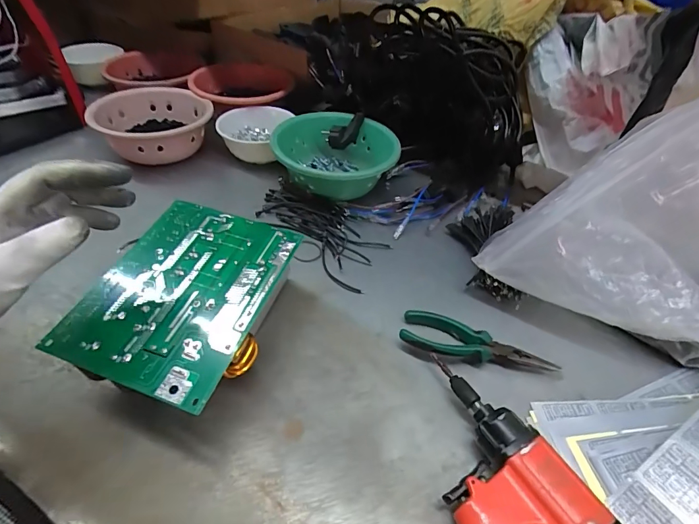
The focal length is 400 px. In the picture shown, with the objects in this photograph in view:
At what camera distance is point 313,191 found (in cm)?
55.3

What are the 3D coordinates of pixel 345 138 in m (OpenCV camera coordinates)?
(-0.006, -0.189, 0.604)

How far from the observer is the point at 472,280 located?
1.548ft

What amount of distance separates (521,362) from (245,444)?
27.1 centimetres

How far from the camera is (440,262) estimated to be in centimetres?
50.5

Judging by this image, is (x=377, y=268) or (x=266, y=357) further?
(x=377, y=268)

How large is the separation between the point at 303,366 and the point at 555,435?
0.780 ft

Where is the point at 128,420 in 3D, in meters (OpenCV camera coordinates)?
(-0.191, 0.137, 0.342)

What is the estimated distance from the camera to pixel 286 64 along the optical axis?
2.458 feet

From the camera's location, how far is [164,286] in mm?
362

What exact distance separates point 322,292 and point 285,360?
97mm

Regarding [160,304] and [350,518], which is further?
[160,304]

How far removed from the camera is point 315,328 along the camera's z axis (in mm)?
417

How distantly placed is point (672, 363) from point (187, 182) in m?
0.66

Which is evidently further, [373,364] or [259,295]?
[373,364]

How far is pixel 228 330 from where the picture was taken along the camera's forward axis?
33.6 cm

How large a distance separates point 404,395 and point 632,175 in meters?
0.28

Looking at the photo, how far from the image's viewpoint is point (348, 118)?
2.041 feet

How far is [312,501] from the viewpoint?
0.31m

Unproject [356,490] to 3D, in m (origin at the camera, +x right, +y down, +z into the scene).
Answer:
(0.006, 0.184, 0.318)

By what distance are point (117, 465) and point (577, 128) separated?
729 millimetres
